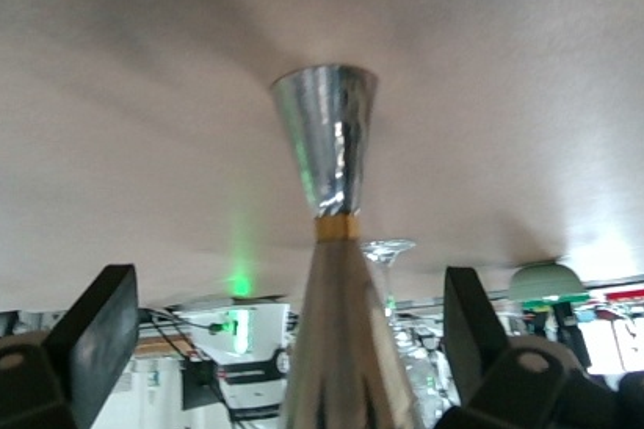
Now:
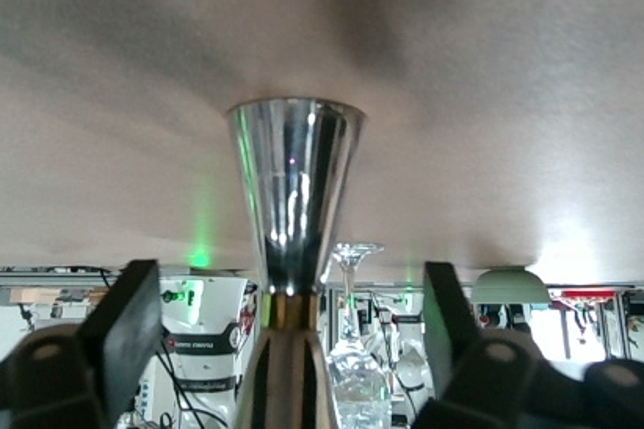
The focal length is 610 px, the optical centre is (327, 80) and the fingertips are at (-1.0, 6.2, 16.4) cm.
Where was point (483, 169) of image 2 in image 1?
[484, 127]
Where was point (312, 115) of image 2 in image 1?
[337, 74]
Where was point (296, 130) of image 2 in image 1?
[324, 91]
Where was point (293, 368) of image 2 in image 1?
[344, 284]
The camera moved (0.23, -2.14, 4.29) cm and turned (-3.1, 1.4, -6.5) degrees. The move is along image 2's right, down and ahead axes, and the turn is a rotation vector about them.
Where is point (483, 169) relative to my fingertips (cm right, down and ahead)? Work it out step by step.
Same point in image 1: (484, 127)
Lens distortion: small
Corrected for the turn = (484, 127) rotated by (3.1, -1.4, 6.5) degrees = (463, 110)
Parallax in y = 110 − 169 = -59 px
Pixels from centre = 110 − 80 = 30 px
Depth = (focal length × move down − pixels from centre × move ahead) ÷ parallax = (610 × (-2.14) − 30 × 4.29) ÷ (-59) = (-1305.4 − 128.7) ÷ (-59) = -1434.1 ÷ (-59) = 24.3 cm
Right of the camera = (x − centre x) × depth ÷ focal length = (483 − 327) × 24.3 ÷ 610 = 6.2 cm
Down from the camera = (y − centre y) × depth ÷ focal length = (169 − 80) × 24.3 ÷ 610 = 3.5 cm
From the fingertips = (right, down, depth) − fingertips = (6.2, 3.5, 24.3) − (-1.0, 6.2, 16.4) = (7.2, -2.7, 7.9) cm
If I closed now, would that point be between the fingertips? no
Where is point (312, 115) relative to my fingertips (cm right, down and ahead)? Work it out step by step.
Same point in image 1: (337, 74)
Lens distortion: small
Corrected for the turn = (337, 74) rotated by (3.1, -1.4, 6.5) degrees = (325, 41)
Parallax in y = 41 − 115 = -74 px
Pixels from centre = 41 − 80 = -39 px
Depth = (focal length × move down − pixels from centre × move ahead) ÷ parallax = (610 × (-2.14) − (-39) × 4.29) ÷ (-74) = (-1305.4 − (-167.31)) ÷ (-74) = -1138.09 ÷ (-74) = 15.4 cm
Right of the camera = (x − centre x) × depth ÷ focal length = (312 − 327) × 15.4 ÷ 610 = -0.4 cm
Down from the camera = (y − centre y) × depth ÷ focal length = (115 − 80) × 15.4 ÷ 610 = 0.9 cm
From the fingertips = (right, down, depth) − fingertips = (-0.4, 0.9, 15.4) − (-1.0, 6.2, 16.4) = (0.6, -5.3, -1.0) cm
If I closed now, would that point be between the fingertips? no
